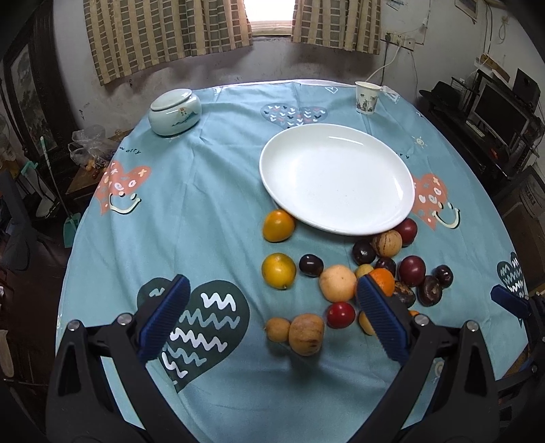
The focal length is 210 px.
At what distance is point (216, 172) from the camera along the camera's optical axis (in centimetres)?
34.7

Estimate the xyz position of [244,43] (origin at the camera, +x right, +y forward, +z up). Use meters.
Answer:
(-0.138, 0.748, 0.838)

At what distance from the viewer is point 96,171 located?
771 millimetres

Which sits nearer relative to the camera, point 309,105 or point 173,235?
point 173,235

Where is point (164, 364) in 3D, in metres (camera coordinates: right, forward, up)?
(-0.124, 0.170, -0.168)

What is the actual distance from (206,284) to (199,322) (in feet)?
0.158

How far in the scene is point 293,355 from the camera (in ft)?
0.609

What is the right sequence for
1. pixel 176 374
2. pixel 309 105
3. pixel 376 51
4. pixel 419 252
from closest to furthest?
pixel 176 374 < pixel 419 252 < pixel 309 105 < pixel 376 51

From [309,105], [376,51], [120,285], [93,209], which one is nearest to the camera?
[120,285]

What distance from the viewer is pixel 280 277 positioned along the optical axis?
0.705ft

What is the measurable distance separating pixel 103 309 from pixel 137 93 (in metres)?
1.231

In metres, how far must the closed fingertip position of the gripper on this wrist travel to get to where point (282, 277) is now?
0.090

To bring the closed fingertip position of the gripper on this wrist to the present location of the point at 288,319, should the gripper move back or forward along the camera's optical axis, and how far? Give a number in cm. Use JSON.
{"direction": "forward", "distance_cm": 8.1}

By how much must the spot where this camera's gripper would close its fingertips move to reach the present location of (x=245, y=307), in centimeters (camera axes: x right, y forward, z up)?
(-3.0, 8.9, -6.8)

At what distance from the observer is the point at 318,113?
470 mm

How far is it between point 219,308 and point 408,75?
4.900 ft

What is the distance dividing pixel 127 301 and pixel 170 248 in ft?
0.326

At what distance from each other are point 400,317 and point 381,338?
0.016 meters

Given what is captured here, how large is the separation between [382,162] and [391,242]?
0.608 feet

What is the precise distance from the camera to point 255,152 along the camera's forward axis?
1.240 feet

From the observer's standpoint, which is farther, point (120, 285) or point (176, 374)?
point (120, 285)

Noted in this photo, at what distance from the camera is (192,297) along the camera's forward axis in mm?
224

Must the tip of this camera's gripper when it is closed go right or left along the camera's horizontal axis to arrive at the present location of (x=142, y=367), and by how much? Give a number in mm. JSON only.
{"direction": "left", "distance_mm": 40}

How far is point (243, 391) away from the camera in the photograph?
0.529ft

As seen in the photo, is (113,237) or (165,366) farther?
(113,237)

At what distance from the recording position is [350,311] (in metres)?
0.193

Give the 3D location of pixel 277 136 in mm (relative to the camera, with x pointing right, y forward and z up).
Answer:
(9, 352, 142)
